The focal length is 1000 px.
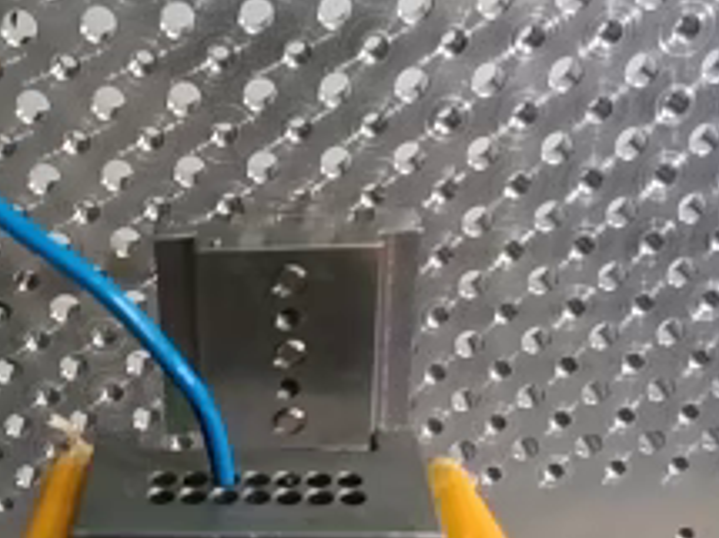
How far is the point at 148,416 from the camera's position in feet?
1.006

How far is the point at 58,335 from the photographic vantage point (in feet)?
0.953

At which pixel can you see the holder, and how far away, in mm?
[289,349], 162 mm

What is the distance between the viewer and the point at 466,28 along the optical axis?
0.886 ft

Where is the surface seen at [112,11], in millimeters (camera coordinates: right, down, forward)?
(-63, -65, 255)

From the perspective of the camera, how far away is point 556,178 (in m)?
0.292

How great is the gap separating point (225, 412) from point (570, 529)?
0.216 m

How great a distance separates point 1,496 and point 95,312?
0.244 ft

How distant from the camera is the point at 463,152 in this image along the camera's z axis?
0.284m

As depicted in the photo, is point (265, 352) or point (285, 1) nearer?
point (265, 352)

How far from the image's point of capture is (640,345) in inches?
12.63

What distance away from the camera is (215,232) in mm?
158

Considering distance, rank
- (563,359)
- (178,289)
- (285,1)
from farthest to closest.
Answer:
(563,359)
(285,1)
(178,289)

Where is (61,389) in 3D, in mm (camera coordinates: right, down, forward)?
(-91, 37, 298)

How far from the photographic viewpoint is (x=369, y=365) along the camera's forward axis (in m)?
0.165

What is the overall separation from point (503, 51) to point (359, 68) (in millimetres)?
38

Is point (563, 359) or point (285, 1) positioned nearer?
point (285, 1)

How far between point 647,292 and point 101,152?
6.50 inches

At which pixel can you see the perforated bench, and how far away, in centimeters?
(620, 162), 29.2 centimeters
